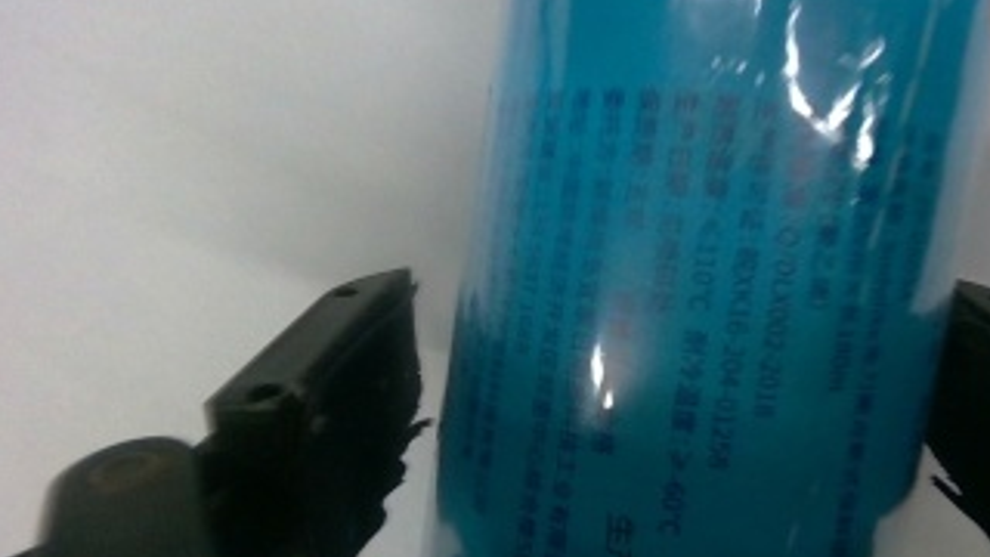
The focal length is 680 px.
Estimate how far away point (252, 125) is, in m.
0.119
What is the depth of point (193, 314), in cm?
12.1
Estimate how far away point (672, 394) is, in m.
0.055
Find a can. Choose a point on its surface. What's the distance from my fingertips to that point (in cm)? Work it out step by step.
Where the fingertips would meet: pixel (646, 320), depth ~ 11.2 cm
Can: pixel (713, 295), depth ~ 5.4 cm
Forward = object depth - fingertip depth = 5.4 - 11.2 = -5.8 cm
Right of the fingertips ~ 0.1 cm
Down from the fingertips ~ -0.5 cm
Distance = sqrt(forward**2 + right**2 + down**2) = sqrt((-5.8)**2 + 0.1**2 + (-0.5)**2) = 5.8 cm
